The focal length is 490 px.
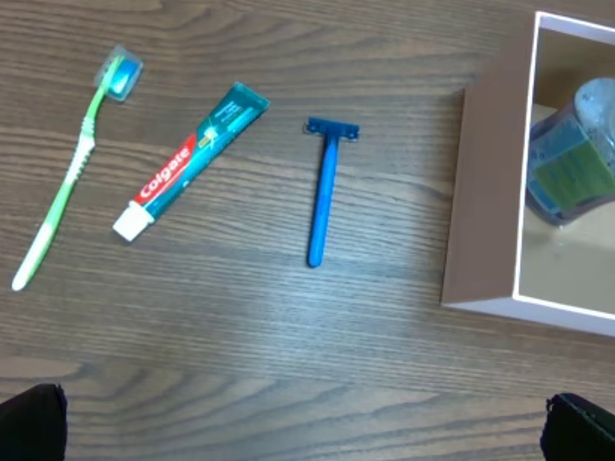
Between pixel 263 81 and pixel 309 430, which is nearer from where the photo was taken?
pixel 309 430

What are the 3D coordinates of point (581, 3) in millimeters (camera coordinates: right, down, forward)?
(247, -205, 440)

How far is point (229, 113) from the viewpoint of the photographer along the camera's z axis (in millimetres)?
363

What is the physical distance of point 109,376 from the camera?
1.078ft

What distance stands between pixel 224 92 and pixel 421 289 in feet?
0.70

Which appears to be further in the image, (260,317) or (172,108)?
(172,108)

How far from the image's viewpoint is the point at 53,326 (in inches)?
13.01

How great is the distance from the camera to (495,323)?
37.0 cm

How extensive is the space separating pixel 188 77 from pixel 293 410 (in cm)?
26.1

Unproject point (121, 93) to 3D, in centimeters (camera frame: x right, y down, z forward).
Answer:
(-13.8, -10.1, 36.2)

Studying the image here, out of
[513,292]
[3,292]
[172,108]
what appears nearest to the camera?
[513,292]

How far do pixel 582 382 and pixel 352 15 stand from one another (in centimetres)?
34.5

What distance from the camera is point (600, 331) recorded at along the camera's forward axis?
0.35m

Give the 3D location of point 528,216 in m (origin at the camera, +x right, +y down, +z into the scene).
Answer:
(0.177, -0.011, 0.390)

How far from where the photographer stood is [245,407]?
1.101 ft

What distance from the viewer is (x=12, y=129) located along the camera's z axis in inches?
13.90

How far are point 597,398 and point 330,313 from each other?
0.22 m

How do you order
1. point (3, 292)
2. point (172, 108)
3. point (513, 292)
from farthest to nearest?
point (172, 108), point (3, 292), point (513, 292)

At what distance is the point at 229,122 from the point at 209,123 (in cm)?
1.4

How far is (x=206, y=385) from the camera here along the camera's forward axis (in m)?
0.34

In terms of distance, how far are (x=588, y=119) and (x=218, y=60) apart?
10.45 inches

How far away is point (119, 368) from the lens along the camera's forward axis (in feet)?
1.08

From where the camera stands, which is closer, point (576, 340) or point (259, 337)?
point (259, 337)
